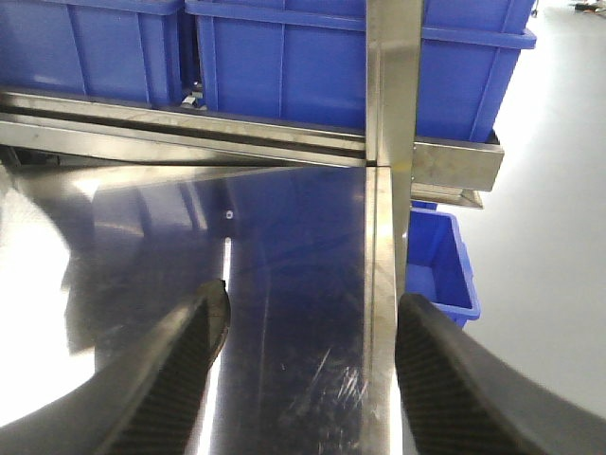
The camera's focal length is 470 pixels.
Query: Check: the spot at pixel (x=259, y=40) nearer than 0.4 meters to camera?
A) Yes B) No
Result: B)
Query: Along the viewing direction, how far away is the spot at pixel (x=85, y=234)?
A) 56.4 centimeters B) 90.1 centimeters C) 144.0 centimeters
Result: A)
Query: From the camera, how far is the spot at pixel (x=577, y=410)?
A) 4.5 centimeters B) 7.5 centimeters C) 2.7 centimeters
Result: B)
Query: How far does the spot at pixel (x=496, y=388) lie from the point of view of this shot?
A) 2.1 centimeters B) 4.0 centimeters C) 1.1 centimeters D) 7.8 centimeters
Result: D)
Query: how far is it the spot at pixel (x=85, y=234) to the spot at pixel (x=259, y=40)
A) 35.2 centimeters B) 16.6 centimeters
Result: A)
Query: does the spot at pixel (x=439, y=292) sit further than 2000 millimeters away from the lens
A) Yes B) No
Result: B)
